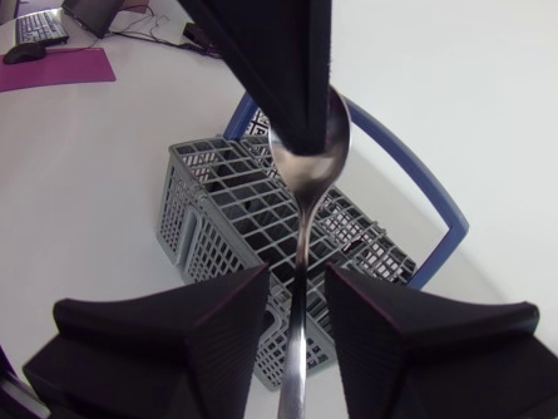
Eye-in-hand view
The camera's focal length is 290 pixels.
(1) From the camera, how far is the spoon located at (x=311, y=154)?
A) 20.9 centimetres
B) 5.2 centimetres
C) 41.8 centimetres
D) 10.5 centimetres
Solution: D
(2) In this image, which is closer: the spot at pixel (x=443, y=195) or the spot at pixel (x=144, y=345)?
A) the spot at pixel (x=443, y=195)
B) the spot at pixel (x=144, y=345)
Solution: B
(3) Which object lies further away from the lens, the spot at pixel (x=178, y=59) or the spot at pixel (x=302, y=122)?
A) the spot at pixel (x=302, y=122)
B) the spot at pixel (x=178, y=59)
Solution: B
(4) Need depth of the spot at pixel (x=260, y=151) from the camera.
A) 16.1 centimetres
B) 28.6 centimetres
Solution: B
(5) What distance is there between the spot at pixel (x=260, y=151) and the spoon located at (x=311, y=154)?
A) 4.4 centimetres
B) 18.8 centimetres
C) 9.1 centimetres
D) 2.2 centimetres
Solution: B
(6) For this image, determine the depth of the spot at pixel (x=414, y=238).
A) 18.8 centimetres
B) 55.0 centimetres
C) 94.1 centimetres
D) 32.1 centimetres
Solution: B
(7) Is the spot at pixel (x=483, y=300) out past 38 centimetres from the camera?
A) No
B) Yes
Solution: B
